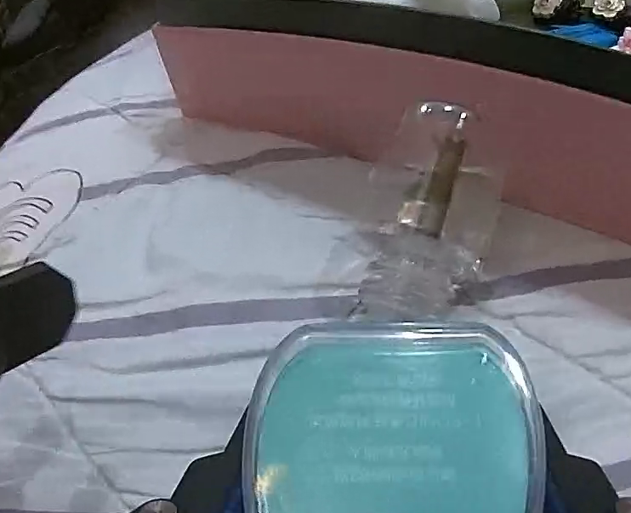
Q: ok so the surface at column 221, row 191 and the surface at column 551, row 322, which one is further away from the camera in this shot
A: the surface at column 221, row 191
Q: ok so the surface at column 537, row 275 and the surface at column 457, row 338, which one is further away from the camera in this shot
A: the surface at column 537, row 275
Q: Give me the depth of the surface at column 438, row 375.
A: 0.093 metres
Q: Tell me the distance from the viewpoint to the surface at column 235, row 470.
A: 0.090 metres
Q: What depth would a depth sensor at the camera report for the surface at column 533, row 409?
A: 0.087 metres
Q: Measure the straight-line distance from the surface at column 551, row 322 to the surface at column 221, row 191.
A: 0.117 metres
